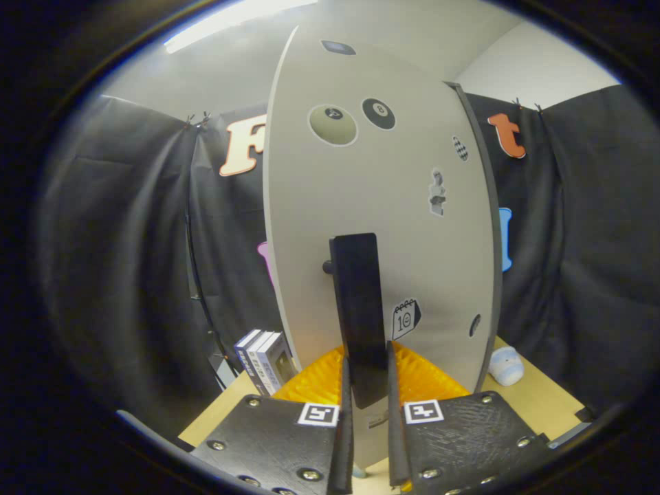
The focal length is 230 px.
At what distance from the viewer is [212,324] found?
32.79 inches

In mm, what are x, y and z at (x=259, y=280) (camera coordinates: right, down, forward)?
(-260, 131, 787)

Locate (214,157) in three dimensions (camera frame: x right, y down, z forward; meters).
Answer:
(-0.503, -0.426, 0.791)

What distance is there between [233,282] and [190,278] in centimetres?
22.3

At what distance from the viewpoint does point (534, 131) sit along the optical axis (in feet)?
2.001

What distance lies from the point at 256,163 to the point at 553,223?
1.302 meters

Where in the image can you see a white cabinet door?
[373,185]

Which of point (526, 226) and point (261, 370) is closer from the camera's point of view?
point (261, 370)

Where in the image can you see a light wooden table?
(539, 402)

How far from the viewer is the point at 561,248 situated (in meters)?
0.644

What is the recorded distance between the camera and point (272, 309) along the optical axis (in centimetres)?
78.8

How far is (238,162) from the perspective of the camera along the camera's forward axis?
76.5cm

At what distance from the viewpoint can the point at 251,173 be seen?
0.758m

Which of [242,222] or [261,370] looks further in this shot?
[242,222]

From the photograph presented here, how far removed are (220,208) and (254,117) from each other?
0.445 metres

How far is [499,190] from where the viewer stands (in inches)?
27.54

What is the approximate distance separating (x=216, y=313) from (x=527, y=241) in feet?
4.521

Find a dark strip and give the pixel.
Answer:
(495, 227)

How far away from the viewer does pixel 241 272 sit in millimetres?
800
